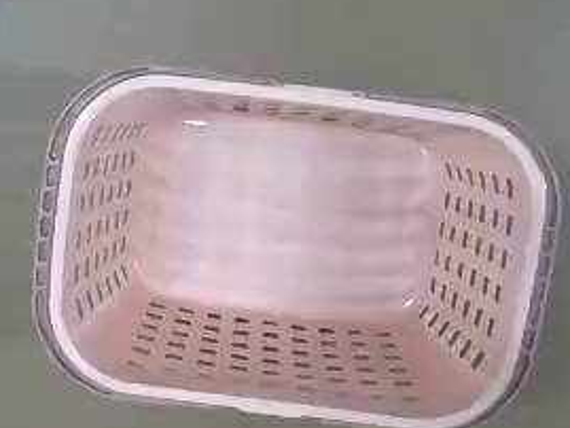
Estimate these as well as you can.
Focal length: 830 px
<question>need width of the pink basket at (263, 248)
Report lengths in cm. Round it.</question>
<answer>20</answer>
